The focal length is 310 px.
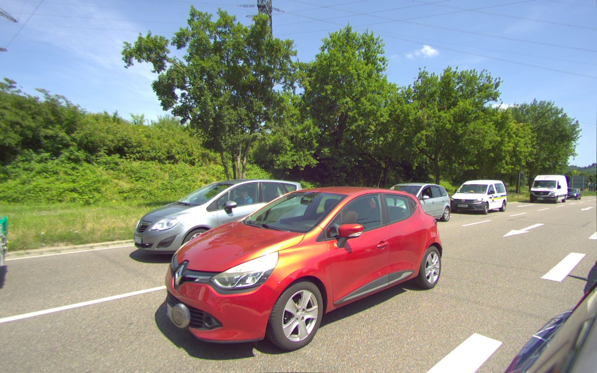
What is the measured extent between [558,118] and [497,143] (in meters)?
22.4

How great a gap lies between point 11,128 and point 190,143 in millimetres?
10088

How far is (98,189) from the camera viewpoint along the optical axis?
15248mm

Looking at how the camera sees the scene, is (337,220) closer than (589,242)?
Yes

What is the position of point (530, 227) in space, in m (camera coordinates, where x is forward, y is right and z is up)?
(10.96, 8.39, -1.50)

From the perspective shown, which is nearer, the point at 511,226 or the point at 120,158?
the point at 511,226

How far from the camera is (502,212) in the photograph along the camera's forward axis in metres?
16.7

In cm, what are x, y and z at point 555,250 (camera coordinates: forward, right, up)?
(711, 600, -149)

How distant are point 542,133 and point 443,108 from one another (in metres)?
28.7

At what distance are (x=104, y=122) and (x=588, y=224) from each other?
87.8 ft

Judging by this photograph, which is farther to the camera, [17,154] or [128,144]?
[128,144]

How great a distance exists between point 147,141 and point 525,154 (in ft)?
137

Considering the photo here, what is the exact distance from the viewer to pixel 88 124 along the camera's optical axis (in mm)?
17638

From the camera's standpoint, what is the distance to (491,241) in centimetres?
814

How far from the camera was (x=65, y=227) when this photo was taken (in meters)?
7.93

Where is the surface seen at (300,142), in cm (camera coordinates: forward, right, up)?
(2526, 51, 316)

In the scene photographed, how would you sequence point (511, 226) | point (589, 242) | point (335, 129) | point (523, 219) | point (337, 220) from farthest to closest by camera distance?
1. point (335, 129)
2. point (523, 219)
3. point (511, 226)
4. point (589, 242)
5. point (337, 220)

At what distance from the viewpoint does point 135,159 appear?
2035 cm

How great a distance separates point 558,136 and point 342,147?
35.0 meters

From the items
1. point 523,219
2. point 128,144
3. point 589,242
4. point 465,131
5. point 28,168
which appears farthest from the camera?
point 465,131

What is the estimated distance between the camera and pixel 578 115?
44494mm

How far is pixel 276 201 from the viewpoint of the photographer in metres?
4.35

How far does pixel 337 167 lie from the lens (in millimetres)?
27695
